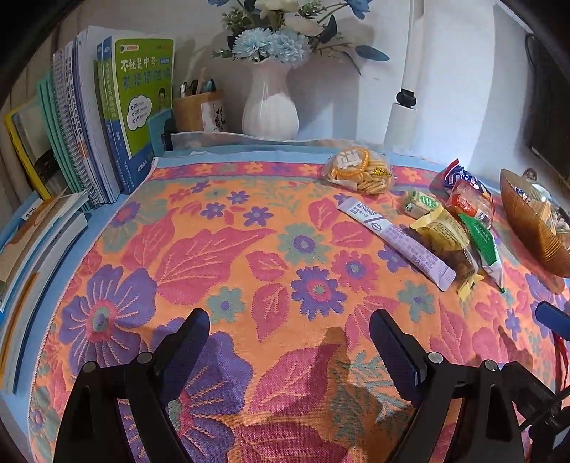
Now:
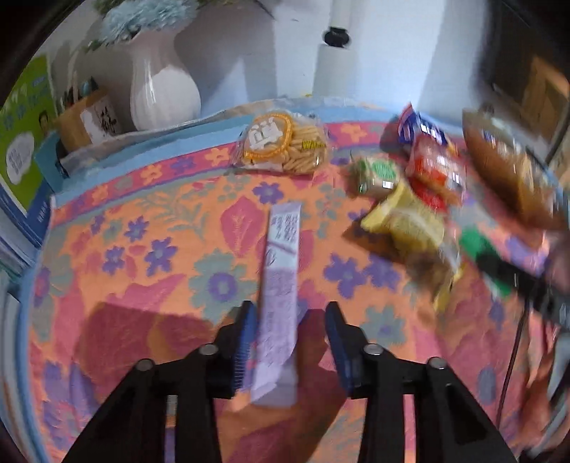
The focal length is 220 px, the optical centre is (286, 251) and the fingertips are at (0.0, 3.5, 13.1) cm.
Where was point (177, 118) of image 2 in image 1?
[279, 134]
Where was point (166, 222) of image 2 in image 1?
[265, 198]
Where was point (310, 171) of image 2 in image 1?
[377, 192]
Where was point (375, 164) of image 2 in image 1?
[423, 196]
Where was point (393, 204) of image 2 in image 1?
[434, 217]
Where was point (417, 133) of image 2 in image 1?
[458, 179]
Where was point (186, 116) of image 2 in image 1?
[286, 135]
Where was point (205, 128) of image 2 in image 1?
[300, 149]
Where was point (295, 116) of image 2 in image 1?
[371, 152]
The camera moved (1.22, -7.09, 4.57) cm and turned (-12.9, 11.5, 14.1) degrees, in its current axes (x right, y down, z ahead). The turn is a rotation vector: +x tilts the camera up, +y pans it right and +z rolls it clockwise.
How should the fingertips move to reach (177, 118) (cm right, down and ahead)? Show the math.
Same point in image 1: (279, 134)
Lens distortion: too large to triangulate
Depth by eye ≈ 20.1 cm
Right of the camera ≈ -12.9 cm
Down from the camera ≈ -15.8 cm
From the fingertips = (right, down, depth) − fingertips = (-12.9, -15.8, 20.1) − (0.0, 3.5, 13.1) = (-12.9, -19.3, 7.0) cm
Between the fingers? no
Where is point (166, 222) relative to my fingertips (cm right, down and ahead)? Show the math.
Same point in image 1: (265, 198)
Lens distortion: large, but it mostly cancels out here
Without the rotation = (265, 198) rotated by (12.9, -11.5, -14.1) degrees = (194, 152)
Parallax in y = 152 − 222 = -70 px
Pixels from centre = 152 − 251 = -99 px
Depth = (focal length × move down − pixels from centre × move ahead) ÷ parallax = (220 × (-7.09) − (-99) × 4.57) ÷ (-70) = (-1559.8 − (-452.43)) ÷ (-70) = -1107.37 ÷ (-70) = 15.8 cm
Right of the camera ≈ -9.7 cm
Down from the camera ≈ -2.4 cm
From the fingertips = (right, down, depth) − fingertips = (-9.7, -2.4, 15.8) − (0.0, 3.5, 13.1) = (-9.7, -5.9, 2.7) cm
Between the fingers? no
